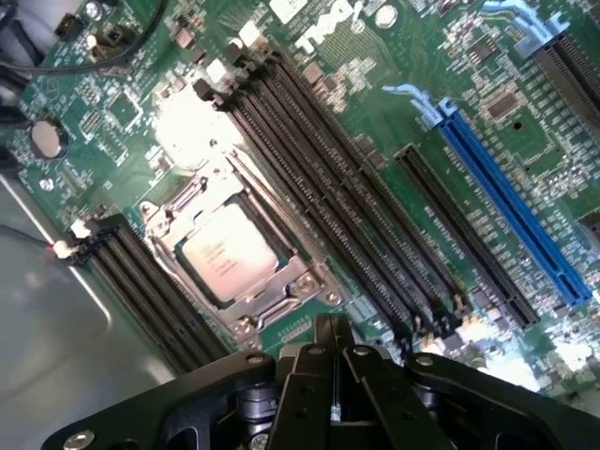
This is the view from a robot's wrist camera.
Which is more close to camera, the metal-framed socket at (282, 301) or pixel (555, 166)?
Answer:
pixel (555, 166)
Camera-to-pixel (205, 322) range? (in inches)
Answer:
roughly 8.3 inches
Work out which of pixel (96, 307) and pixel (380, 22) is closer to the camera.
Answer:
pixel (380, 22)
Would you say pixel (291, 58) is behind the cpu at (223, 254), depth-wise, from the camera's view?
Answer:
no
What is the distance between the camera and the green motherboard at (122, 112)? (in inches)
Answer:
roughly 7.5 inches
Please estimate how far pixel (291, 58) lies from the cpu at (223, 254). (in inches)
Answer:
roughly 3.8 inches
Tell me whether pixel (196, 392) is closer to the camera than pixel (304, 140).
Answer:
yes
